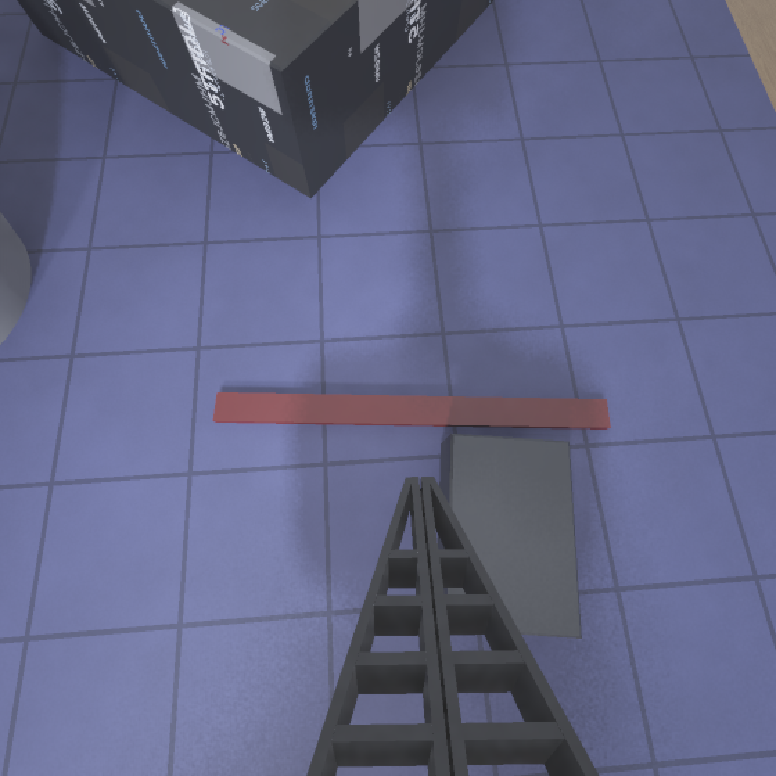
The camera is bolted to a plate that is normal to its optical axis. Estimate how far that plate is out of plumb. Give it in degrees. 74 degrees
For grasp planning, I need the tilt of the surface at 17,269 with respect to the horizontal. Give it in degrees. 73 degrees
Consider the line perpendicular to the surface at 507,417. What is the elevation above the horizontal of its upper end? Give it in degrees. 90 degrees
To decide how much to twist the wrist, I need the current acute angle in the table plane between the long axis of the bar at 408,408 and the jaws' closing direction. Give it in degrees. 1 degree
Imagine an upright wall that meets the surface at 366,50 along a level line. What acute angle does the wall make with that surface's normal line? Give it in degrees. 90 degrees
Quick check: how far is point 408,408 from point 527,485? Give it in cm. 5 cm
